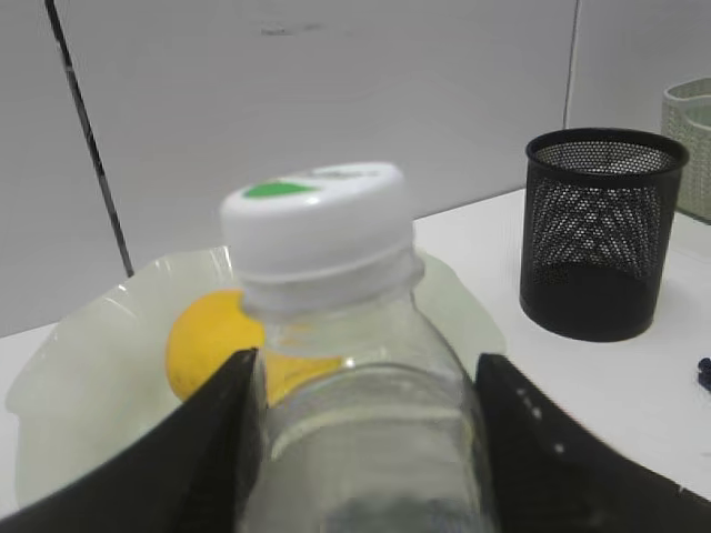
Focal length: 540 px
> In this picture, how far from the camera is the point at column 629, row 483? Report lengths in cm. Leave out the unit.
7.1
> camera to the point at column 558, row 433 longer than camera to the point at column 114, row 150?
no
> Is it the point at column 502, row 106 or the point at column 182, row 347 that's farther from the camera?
point at column 502, row 106
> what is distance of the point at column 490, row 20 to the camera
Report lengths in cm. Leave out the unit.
43.4
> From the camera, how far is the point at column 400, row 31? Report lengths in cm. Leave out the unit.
40.7
